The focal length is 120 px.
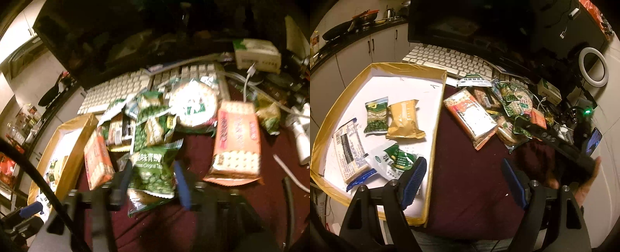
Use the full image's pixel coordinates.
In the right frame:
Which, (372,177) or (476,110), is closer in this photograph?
(372,177)

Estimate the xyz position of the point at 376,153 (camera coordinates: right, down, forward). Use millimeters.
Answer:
(-109, 32, 117)

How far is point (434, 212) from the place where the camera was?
0.428 ft

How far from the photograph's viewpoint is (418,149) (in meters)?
0.176

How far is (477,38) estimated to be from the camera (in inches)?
11.87

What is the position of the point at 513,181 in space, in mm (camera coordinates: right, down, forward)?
(38, 42, 80)

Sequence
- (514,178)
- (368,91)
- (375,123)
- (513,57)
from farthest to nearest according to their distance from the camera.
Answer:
(513,57) > (368,91) > (375,123) > (514,178)

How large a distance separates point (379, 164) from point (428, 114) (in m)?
0.134

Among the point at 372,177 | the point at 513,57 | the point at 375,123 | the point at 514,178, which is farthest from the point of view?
the point at 513,57

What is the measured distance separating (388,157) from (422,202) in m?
0.075

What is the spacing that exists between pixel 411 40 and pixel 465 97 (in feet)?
1.085

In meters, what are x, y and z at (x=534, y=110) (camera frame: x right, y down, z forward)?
(0.207, -0.050, 0.304)

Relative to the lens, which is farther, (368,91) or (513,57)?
(513,57)

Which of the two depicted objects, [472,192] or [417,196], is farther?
[472,192]

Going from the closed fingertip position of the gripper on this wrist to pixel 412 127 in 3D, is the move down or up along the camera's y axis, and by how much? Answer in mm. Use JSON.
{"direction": "up", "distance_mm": 35}

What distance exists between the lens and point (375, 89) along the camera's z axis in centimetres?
21.8

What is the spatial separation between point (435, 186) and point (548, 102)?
456 mm

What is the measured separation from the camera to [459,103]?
0.745ft

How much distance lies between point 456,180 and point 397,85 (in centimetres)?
24.7

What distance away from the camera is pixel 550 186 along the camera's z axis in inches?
5.37

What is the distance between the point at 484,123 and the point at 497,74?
8.66 inches

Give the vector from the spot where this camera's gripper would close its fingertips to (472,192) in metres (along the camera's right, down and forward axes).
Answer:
(0.013, 0.063, 0.032)

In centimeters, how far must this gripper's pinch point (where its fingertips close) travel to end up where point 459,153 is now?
6.7

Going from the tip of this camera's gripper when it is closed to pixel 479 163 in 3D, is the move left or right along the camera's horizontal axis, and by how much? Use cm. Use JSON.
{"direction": "right", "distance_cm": 2.6}

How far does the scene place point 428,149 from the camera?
0.596ft

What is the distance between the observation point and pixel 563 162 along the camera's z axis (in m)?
0.121

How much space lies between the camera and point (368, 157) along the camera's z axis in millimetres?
106
